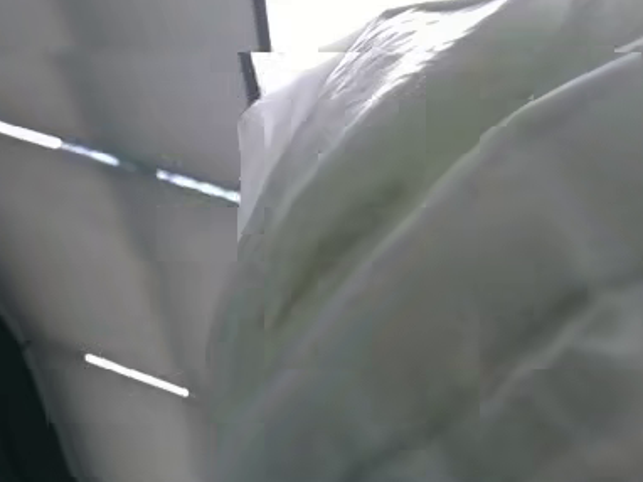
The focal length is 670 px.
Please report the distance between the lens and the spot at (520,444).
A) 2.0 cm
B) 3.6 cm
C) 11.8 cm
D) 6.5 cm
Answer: D
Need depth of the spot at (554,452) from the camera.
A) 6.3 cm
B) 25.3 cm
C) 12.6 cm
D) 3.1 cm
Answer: A
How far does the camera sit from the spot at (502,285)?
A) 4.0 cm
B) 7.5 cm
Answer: B
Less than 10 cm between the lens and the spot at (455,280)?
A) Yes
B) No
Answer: A
